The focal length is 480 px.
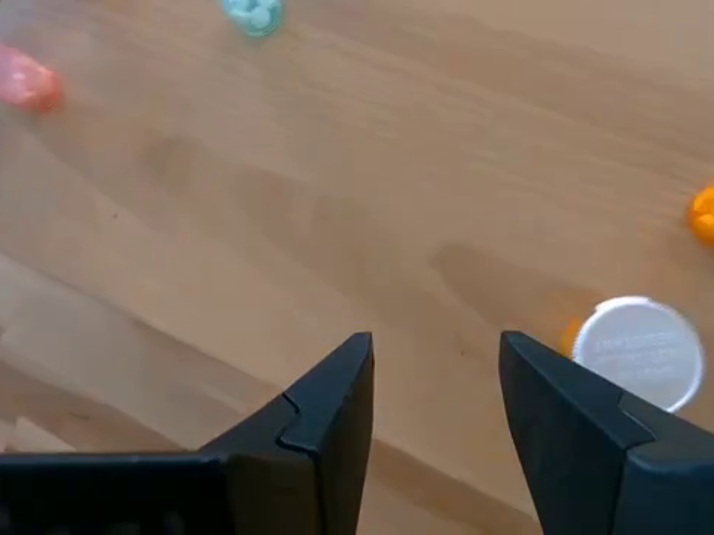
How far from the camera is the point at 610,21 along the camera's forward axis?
172mm

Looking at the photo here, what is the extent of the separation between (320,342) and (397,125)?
0.300ft

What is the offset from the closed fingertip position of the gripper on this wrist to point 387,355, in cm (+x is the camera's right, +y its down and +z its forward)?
(-0.8, 1.5, 7.4)

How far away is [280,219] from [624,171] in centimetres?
13.3

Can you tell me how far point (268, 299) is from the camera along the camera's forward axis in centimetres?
19.9

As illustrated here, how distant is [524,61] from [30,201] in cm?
23.3

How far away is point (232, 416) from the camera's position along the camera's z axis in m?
0.360

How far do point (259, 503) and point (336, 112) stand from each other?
0.595ft

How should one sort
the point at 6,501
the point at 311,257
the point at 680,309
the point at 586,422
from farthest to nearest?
the point at 311,257, the point at 680,309, the point at 586,422, the point at 6,501

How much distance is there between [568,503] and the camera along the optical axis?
0.235 feet

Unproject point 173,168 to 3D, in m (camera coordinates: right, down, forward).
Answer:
(-0.081, -0.044, 0.221)

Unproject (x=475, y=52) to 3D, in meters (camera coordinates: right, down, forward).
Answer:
(0.047, -0.085, 0.187)

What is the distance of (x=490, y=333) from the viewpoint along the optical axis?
0.563 ft

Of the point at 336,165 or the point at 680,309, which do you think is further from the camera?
the point at 336,165

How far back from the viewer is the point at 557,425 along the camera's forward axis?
75 millimetres

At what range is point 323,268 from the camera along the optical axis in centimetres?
19.4

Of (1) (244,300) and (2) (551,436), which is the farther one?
(1) (244,300)

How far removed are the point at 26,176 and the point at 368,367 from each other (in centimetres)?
23.4

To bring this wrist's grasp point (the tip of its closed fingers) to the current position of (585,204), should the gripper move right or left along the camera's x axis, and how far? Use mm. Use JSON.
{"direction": "right", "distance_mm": 62}

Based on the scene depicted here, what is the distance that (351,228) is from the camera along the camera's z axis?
193mm

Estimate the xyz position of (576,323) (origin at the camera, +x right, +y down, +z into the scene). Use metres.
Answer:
(0.077, 0.020, 0.163)

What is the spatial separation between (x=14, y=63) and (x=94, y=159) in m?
0.053

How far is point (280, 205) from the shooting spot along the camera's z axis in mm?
203

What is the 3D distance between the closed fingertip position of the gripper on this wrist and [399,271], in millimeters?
79

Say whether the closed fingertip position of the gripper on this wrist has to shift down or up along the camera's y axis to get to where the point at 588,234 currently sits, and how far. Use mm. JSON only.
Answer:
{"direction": "up", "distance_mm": 31}

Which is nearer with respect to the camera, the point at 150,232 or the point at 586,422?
the point at 586,422

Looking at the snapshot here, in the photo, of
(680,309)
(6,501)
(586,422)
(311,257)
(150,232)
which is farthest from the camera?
(150,232)
